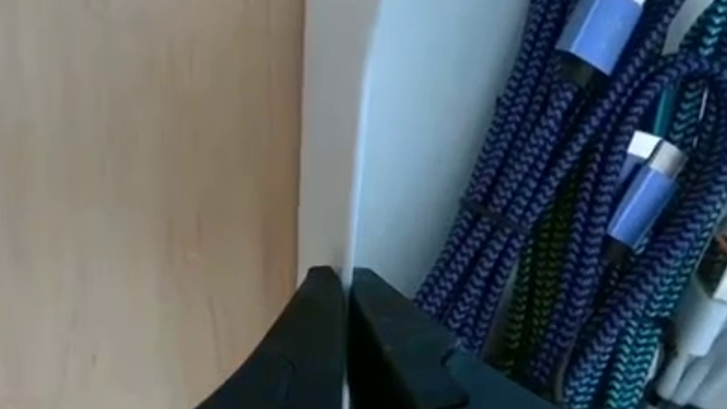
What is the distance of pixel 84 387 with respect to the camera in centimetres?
14.9

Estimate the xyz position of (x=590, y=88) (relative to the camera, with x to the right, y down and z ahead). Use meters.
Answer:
(0.051, -0.027, 0.145)

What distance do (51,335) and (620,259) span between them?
141 millimetres

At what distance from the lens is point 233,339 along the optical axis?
0.160m

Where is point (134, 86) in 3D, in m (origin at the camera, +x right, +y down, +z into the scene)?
(-0.055, -0.028, 0.139)

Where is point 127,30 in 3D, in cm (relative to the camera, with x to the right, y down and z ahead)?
(-5.6, -4.1, 13.6)

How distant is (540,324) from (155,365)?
9.8 cm

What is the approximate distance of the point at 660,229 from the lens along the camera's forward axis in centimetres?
15.5

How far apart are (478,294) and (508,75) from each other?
5.6 centimetres

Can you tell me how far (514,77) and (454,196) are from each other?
33 millimetres

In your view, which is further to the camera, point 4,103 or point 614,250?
point 614,250

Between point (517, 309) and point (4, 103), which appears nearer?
point (4, 103)

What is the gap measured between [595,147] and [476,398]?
9.8 centimetres

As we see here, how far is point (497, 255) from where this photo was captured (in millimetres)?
148

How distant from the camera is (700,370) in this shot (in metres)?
0.173

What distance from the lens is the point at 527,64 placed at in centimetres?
14.8

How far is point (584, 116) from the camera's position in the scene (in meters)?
0.145

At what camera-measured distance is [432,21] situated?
0.150 meters

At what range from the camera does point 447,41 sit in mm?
152

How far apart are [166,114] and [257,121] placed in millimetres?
23

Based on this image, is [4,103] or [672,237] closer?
[4,103]
